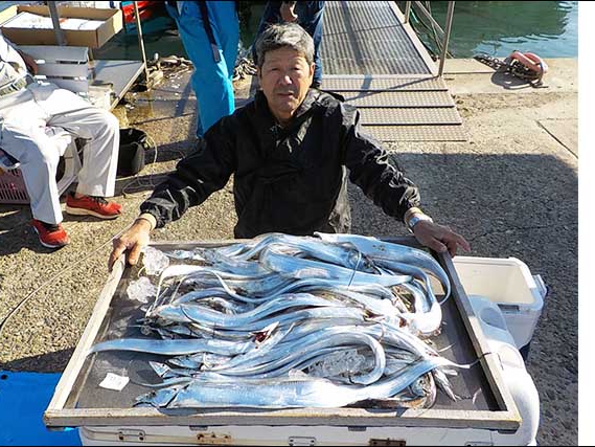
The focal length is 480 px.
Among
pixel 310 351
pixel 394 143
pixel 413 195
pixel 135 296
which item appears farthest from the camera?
pixel 394 143

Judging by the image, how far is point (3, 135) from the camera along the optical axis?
3.63m

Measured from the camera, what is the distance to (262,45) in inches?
94.8

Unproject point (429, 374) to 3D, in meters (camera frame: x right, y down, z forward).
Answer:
(0.44, 0.51, 1.64)

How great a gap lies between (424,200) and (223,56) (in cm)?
240

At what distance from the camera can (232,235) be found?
4050 mm

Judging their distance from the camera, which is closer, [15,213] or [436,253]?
[436,253]

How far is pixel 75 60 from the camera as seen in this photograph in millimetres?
4733

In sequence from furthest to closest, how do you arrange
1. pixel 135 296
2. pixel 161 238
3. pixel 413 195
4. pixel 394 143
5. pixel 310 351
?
pixel 394 143
pixel 161 238
pixel 413 195
pixel 135 296
pixel 310 351

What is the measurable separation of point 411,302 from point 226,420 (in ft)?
2.90

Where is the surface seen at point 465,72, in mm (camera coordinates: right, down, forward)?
(2549, -2283, 7430)

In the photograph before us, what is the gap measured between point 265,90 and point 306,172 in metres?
0.51

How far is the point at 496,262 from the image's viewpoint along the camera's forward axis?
2780 mm

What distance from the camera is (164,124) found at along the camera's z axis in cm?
586

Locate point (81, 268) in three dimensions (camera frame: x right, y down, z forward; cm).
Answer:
(-168, 35, 369)

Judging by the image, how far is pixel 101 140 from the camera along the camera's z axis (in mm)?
4206

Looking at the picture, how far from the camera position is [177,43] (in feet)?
38.5

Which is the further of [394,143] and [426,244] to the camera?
[394,143]

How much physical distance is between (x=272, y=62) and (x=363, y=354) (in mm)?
1475

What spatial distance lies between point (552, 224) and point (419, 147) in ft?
5.41

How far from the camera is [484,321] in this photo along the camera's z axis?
7.56ft

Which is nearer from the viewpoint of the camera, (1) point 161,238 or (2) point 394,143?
(1) point 161,238

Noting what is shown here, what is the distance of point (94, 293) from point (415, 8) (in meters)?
14.9
